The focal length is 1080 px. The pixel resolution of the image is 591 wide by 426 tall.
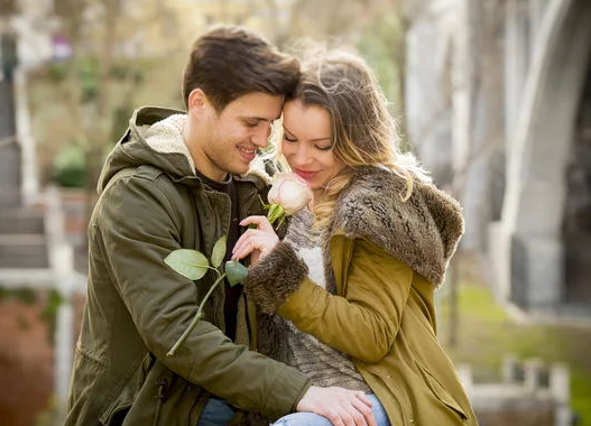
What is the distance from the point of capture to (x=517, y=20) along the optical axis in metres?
14.9

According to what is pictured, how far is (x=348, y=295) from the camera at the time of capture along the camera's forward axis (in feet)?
7.84

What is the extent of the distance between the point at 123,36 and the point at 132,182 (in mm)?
12810

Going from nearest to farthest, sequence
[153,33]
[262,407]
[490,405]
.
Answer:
[262,407]
[490,405]
[153,33]

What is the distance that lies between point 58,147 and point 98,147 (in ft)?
13.8

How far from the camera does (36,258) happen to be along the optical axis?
14.9 metres

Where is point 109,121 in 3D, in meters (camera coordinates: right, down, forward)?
(-2.52, -1.24, 14.57)

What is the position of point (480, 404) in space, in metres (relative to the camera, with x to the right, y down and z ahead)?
(2.20, 2.27, 12.82)

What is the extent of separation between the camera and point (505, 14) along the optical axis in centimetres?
1557

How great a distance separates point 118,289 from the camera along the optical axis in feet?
7.98

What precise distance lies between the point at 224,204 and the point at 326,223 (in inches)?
9.6

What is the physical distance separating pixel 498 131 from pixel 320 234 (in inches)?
579

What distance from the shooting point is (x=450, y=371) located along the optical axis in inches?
97.0

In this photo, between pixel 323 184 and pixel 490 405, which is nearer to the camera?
pixel 323 184

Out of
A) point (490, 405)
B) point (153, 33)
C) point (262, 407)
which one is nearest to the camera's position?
point (262, 407)

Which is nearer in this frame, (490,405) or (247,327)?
(247,327)

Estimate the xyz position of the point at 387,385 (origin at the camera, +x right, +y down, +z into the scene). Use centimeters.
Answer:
(20, 38, 237)

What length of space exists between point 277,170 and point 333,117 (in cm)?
34

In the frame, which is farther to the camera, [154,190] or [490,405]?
[490,405]

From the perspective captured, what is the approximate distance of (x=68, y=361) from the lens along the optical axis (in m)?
14.5

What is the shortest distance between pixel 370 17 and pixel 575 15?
3.26m

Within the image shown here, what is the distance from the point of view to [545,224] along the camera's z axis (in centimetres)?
1615

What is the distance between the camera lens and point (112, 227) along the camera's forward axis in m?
2.39
